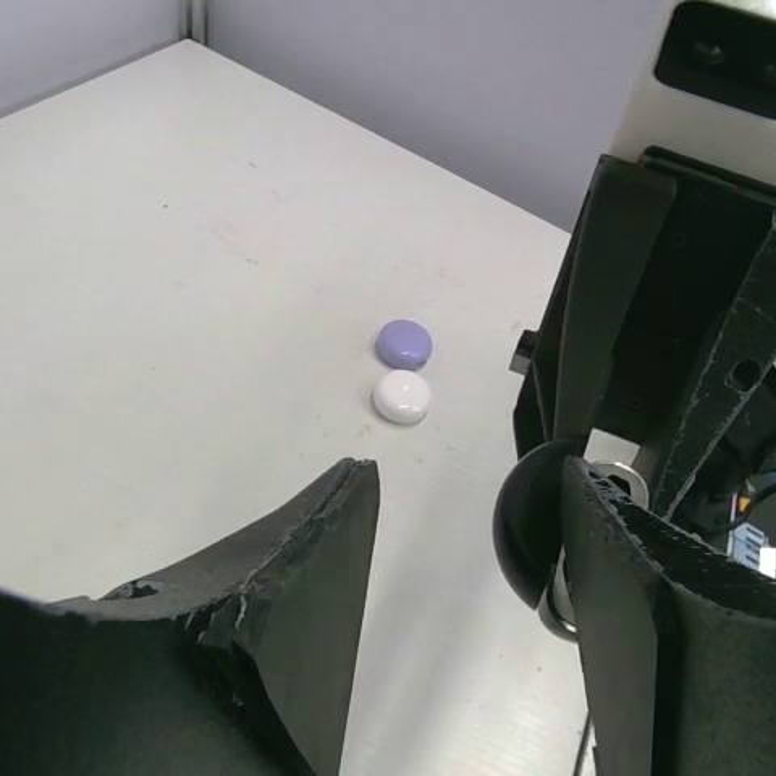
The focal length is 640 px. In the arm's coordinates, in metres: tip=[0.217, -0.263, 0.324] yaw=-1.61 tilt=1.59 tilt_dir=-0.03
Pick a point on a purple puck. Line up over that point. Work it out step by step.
Purple puck: at (403, 343)
Spot straight below the gripper: (322, 748)
Offset right in the picture ≈ 0.017 m
Offset up in the picture ≈ 0.315 m
Picture right, in the arm's axes = (cos(yaw), sin(yaw)) = (cos(-1.61), sin(-1.61)) = (-0.039, -0.999)
Picture up, in the arm's axes = (-sin(yaw), cos(yaw)) = (0.999, -0.039)
Move = offset right * picture right + offset up * picture up = 0.017 * (-0.039, -0.999) + 0.315 * (0.999, -0.039) = (0.314, -0.029) m
New position = tip + move = (0.217, -0.263) + (0.314, -0.029) = (0.531, -0.292) m
Distance to move = sqrt(0.314^2 + (-0.029)^2) = 0.315 m
Lined up to begin with (within 0.02 m)? 0.315 >= 0.02, so no
